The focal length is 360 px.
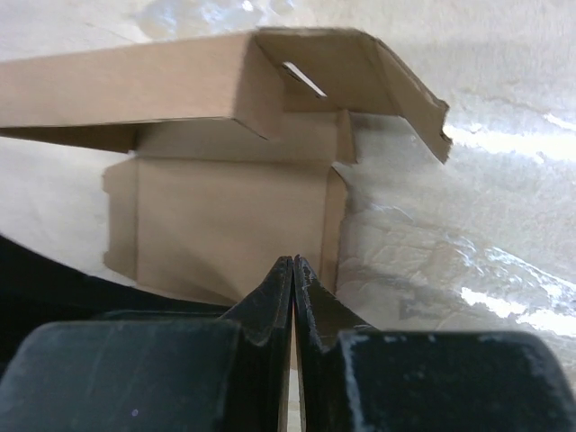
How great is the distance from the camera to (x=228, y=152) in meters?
0.19

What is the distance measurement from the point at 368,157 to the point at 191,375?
0.14m

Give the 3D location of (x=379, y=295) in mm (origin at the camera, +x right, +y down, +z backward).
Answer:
(40, 35, -166)

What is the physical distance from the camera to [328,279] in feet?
0.57

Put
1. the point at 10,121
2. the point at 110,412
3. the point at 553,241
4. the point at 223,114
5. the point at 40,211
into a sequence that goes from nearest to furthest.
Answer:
the point at 110,412
the point at 223,114
the point at 10,121
the point at 553,241
the point at 40,211

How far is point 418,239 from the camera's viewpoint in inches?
6.19

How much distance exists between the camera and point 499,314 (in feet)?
0.48

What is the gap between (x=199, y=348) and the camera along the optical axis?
0.106 feet

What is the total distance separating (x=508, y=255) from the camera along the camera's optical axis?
0.474 ft

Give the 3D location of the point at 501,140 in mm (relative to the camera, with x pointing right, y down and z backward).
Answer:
(83, -33, -141)

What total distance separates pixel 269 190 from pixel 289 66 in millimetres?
82

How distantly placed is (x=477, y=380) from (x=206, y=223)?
18.1 cm

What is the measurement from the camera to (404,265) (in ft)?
0.53

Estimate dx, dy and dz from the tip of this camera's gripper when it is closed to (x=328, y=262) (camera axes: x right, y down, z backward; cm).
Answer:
(1.7, 0.2, -2.5)

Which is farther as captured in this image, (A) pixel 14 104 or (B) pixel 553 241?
(B) pixel 553 241

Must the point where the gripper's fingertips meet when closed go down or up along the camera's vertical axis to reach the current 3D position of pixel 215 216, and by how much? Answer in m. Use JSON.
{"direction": "up", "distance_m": 0.021}

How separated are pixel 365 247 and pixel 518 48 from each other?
101 millimetres

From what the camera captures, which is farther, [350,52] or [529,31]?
[529,31]

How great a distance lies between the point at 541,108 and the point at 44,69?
178 mm

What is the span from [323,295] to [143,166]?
159 millimetres

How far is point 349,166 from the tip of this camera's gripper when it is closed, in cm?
5.4

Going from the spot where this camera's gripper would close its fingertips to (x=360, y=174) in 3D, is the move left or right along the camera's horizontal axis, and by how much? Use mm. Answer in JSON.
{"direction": "right", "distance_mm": 32}

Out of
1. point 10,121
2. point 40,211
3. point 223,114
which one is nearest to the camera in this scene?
point 223,114

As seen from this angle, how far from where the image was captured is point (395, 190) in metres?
0.16

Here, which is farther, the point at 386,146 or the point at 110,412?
the point at 386,146

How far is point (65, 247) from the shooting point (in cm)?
24.6

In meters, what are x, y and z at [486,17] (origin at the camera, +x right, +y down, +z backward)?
(0.076, -0.081, -0.139)
